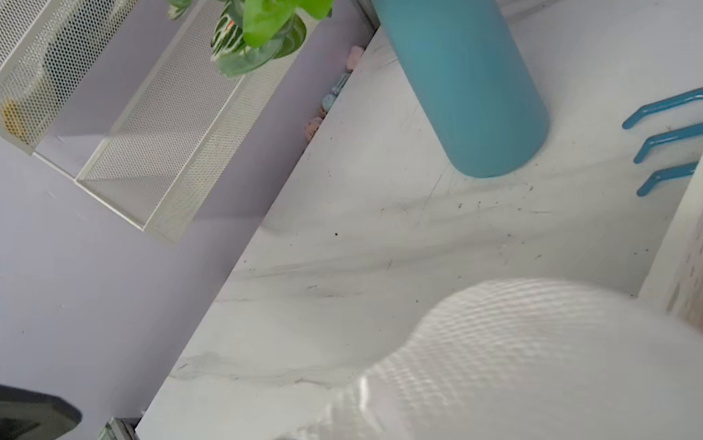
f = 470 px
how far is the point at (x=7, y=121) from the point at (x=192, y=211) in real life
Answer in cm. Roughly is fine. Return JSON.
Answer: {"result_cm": 19}
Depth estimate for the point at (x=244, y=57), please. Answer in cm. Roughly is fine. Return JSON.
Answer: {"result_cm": 35}
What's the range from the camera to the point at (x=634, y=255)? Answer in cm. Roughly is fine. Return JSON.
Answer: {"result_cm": 38}
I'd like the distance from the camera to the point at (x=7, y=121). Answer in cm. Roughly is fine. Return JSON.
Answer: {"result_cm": 38}
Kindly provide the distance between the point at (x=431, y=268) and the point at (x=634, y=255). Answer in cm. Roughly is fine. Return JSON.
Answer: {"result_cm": 17}
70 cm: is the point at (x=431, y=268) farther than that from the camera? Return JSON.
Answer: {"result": false}
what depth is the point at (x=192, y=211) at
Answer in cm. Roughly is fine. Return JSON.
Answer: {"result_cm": 53}
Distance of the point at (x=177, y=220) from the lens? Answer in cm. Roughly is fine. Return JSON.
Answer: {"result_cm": 51}
